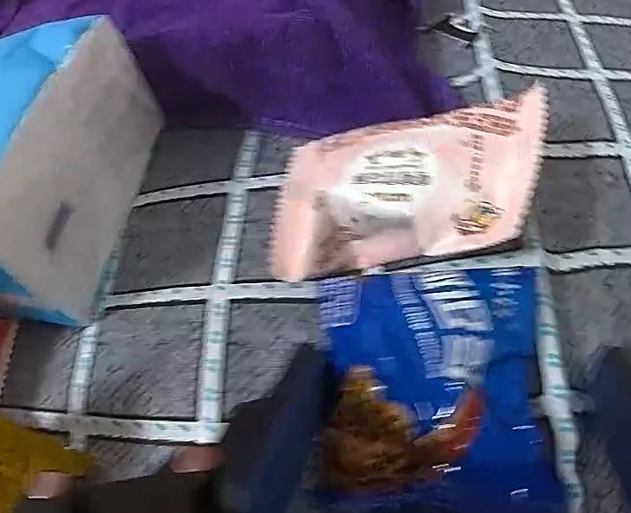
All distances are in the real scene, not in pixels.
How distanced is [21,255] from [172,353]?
1.93 inches

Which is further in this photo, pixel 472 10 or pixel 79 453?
pixel 472 10

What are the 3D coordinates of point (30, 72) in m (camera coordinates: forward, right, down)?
(0.136, -0.089, -0.050)

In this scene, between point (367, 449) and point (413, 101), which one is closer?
point (367, 449)

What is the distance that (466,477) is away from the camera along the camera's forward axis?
0.329 feet

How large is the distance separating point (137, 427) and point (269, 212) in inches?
2.89

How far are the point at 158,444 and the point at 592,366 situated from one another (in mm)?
106

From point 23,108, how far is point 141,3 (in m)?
0.18

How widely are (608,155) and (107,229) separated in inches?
6.25

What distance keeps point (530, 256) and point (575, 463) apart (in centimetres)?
5.4

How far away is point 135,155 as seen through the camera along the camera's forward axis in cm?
17.8

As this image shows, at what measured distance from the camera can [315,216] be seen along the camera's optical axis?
134mm

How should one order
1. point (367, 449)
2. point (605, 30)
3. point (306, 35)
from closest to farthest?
1. point (367, 449)
2. point (306, 35)
3. point (605, 30)

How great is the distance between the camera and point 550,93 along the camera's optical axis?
0.16m

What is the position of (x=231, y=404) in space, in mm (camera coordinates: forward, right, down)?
(129, -22, 36)

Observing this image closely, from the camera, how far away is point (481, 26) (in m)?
0.19

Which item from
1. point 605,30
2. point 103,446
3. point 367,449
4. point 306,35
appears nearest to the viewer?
point 367,449

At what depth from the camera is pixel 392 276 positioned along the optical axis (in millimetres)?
128

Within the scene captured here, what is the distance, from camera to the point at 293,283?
0.14 meters

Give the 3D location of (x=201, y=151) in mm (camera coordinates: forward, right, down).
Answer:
(185, -42, -36)

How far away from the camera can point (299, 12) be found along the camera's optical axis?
155mm

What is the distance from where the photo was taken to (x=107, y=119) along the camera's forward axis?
161 millimetres

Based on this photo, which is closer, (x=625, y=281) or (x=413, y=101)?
(x=625, y=281)
